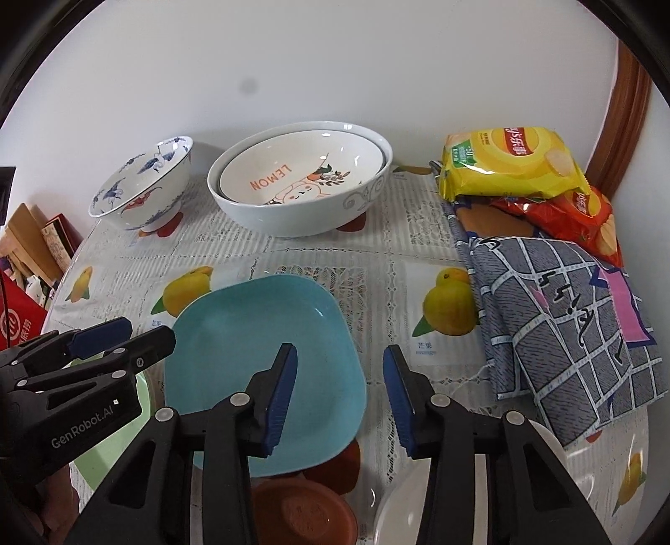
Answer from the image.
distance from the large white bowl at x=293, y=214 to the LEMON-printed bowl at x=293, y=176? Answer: Approximately 0.137 meters.
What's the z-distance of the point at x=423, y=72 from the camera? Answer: Approximately 0.239 meters.
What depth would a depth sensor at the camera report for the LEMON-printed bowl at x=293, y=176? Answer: Approximately 0.306 meters.
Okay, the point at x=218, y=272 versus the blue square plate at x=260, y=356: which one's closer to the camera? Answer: The blue square plate at x=260, y=356.
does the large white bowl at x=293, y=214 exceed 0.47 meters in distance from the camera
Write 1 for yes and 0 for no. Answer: 0
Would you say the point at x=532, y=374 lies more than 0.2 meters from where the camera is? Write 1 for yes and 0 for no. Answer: 0
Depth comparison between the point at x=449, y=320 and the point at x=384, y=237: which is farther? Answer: The point at x=384, y=237.
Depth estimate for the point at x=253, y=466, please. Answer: Approximately 0.124 meters.
